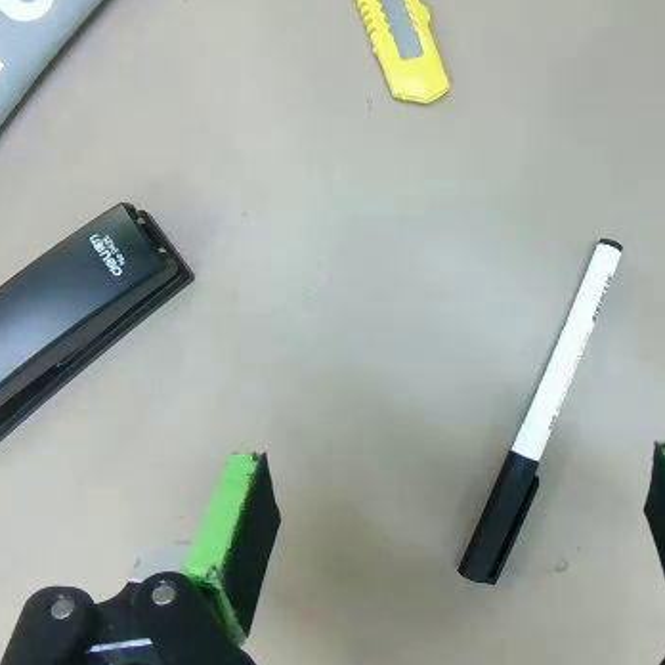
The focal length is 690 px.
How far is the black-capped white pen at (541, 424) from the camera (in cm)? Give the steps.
Physical size: about 14.1 cm
Edge pixels: (474, 582), (619, 242)
Size in the image = sqrt((619 - 474)^2 + (582 - 242)^2) = 370 px
Distance from the camera = focal length * physical size / size in the image = 690 * 14.1 / 370 = 26.3 cm
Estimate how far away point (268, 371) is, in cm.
24.5
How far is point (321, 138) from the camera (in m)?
0.257
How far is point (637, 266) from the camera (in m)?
0.266
